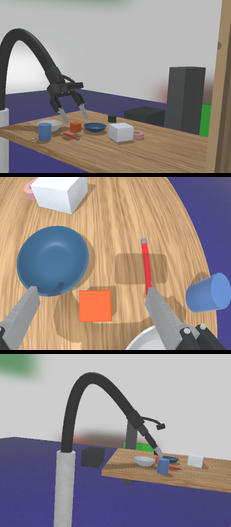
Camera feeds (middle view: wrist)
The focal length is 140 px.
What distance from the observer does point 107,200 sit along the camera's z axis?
0.741ft

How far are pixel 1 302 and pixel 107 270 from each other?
0.162 metres

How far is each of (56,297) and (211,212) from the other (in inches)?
78.51

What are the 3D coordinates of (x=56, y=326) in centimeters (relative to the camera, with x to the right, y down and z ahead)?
(-7.1, 7.9, 14.2)

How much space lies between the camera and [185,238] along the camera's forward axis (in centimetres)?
22.0

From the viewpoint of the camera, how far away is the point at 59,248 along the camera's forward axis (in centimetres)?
17.6

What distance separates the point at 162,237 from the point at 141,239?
0.042 m

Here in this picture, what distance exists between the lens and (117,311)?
0.529 feet

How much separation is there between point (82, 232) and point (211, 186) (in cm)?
270.5

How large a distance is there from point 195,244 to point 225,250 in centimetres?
149.6

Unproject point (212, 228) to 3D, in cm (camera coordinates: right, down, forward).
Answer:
(116.1, -40.2, 128.6)

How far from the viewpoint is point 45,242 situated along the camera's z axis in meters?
0.170

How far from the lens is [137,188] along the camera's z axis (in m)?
0.252

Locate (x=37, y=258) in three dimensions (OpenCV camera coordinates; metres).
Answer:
(-0.108, -0.006, 0.164)

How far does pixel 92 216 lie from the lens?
0.208 m

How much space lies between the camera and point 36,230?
18.5cm

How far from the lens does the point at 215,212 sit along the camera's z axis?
4.703 feet
